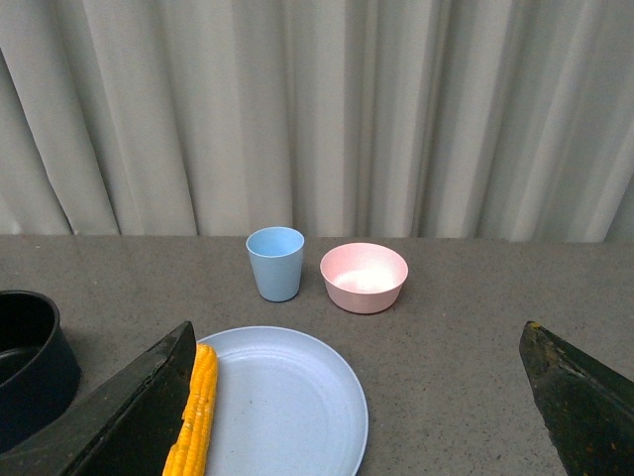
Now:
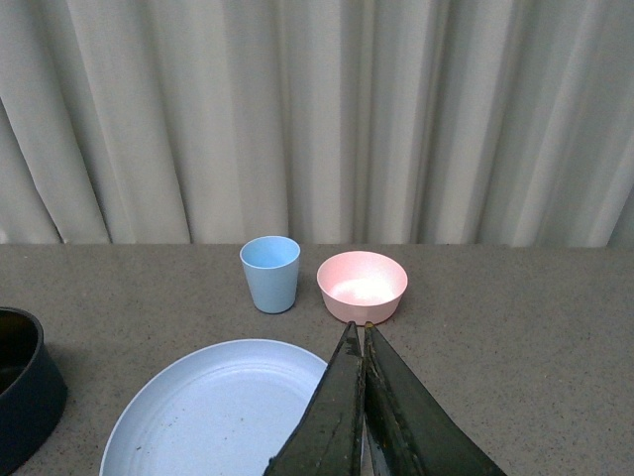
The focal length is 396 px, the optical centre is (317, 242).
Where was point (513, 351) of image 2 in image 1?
[509, 339]
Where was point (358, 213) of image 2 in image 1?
[360, 207]
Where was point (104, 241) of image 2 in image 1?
[113, 232]
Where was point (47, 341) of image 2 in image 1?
[61, 325]
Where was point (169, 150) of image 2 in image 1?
[178, 144]
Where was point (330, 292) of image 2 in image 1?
[333, 281]
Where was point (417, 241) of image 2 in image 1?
[418, 235]
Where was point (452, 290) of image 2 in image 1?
[451, 281]
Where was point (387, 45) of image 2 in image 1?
[390, 43]
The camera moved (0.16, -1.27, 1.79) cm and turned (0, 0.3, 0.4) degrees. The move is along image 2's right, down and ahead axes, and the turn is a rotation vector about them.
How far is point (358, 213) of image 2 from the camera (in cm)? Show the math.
In image 1: (360, 207)
Lens distortion: small
With the camera's turn undone = (360, 207) rotated by (0, -0.3, -0.4) degrees = (358, 207)
Shift in y = 207 - 213 = -6 px, too small to triangulate
Estimated depth ~ 70.5 cm
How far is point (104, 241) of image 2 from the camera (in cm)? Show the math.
In image 1: (113, 232)
Lens distortion: small
With the camera's turn undone = (113, 232) rotated by (0, -0.3, -0.4) degrees = (110, 233)
Shift in y = 233 - 241 = -8 px, too small to triangulate
Estimated depth ~ 69.8 cm
